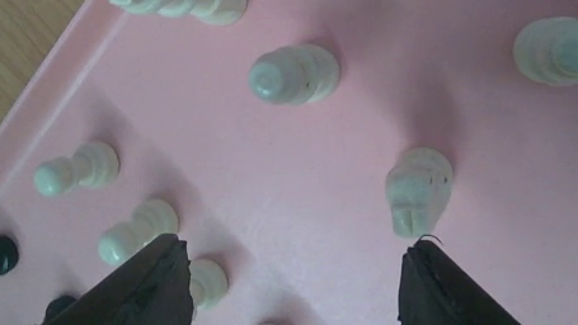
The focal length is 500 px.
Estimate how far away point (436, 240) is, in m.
0.144
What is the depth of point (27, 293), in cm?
19.6
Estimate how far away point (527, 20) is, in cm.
13.2
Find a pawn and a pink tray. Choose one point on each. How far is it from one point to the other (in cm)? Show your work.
Pawn: pixel (92, 166), depth: about 16.8 cm
Pink tray: pixel (554, 220), depth: about 13.3 cm
Gap in the image plane: about 13.9 cm
Depth gap = 16.8 - 13.3 = 3.5 cm
Distance = sqrt(gap in the image plane^2 + depth gap^2) = sqrt(13.9^2 + 3.5^2) = 14.3 cm
